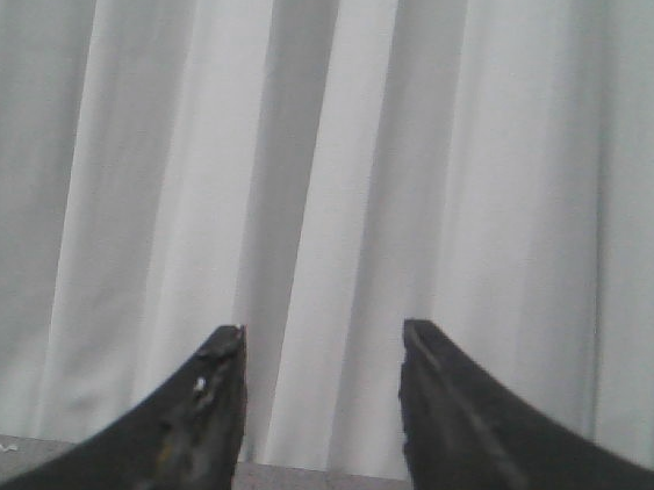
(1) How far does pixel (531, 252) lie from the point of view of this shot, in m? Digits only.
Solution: 0.641
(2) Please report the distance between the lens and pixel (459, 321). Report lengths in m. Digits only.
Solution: 0.669
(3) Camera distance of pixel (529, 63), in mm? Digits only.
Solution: 640
